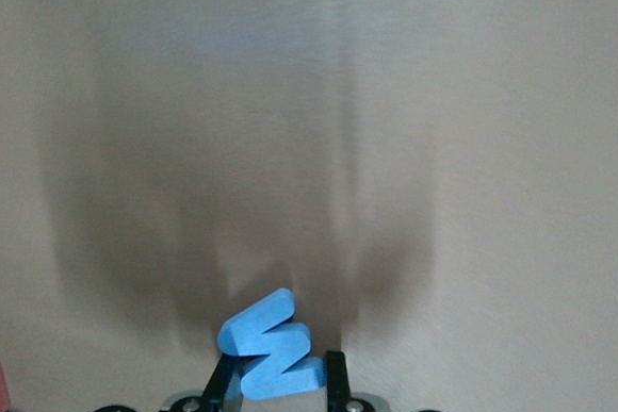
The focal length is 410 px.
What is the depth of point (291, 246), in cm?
15.0
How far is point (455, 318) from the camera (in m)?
0.155
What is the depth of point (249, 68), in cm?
13.8
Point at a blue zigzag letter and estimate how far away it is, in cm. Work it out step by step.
Pixel: (257, 331)
Opposite edges: (249, 307), (289, 394)
Apparent size = √((289 - 249)² + (394 - 307)²) = 96 px
Physical size ≈ 3.4 cm
Distance from the camera = focal length × physical size / apparent size = 410 × 3.4 / 96 = 14.5 cm
